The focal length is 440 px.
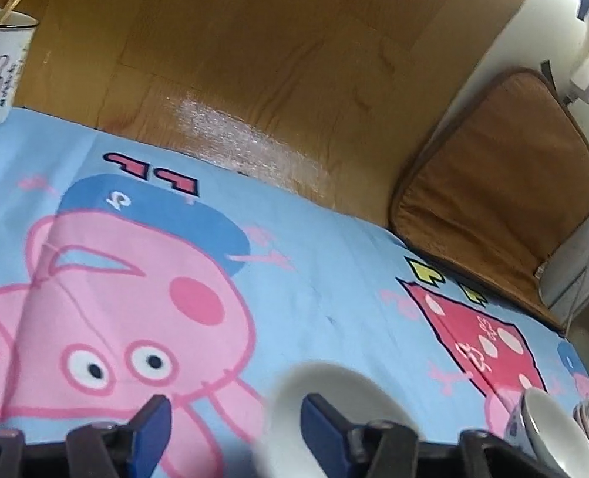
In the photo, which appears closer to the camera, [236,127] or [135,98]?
[135,98]

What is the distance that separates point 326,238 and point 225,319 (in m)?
0.177

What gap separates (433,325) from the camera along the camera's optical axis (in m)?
0.354

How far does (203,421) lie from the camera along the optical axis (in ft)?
0.545

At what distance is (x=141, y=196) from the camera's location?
11.23 inches

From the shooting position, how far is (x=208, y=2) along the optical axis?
1.187ft

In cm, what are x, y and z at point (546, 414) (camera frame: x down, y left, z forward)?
(11.2, -17.9, 24.8)

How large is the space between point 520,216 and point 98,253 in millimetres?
586

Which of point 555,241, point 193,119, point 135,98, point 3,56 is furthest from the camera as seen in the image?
point 555,241

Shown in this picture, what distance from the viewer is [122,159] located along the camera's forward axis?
1.024ft

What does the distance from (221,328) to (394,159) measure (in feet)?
1.211

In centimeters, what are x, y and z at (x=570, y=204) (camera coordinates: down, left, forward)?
(-7.2, -44.9, 60.8)

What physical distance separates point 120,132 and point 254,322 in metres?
0.224

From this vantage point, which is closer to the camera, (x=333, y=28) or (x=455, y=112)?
(x=333, y=28)

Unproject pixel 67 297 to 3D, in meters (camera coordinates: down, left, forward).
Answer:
(0.024, 0.100, 0.174)

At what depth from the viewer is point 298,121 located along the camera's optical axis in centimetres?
46.0

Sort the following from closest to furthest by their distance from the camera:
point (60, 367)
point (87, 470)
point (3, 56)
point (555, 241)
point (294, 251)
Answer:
point (87, 470), point (60, 367), point (3, 56), point (294, 251), point (555, 241)

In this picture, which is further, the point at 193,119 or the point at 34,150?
the point at 193,119

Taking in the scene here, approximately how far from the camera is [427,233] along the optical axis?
0.535 metres

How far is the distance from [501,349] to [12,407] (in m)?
0.420

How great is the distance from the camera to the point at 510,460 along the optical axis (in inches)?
3.04

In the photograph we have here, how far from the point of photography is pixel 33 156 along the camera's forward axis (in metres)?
0.256

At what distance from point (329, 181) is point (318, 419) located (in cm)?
38.9
